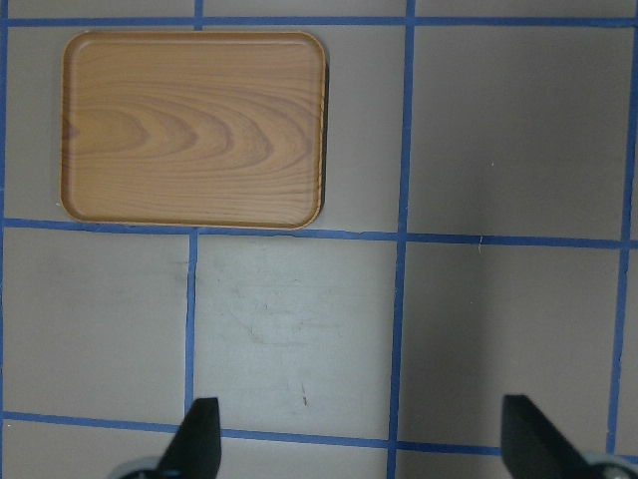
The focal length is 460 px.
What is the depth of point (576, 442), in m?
0.514
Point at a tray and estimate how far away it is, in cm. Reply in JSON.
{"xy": [191, 127], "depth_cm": 53.3}
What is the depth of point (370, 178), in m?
0.521
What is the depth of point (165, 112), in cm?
53.5
